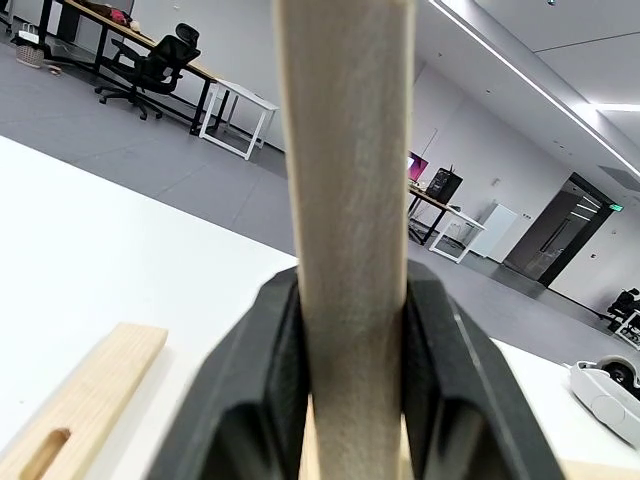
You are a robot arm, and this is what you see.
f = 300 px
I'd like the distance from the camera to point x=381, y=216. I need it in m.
around 0.06 meters
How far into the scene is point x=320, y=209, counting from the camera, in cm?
around 6 centimeters
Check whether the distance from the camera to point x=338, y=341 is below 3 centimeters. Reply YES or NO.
NO
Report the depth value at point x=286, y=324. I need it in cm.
around 6 centimeters
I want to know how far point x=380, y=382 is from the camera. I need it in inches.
around 3 inches
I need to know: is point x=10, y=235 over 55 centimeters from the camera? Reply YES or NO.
NO
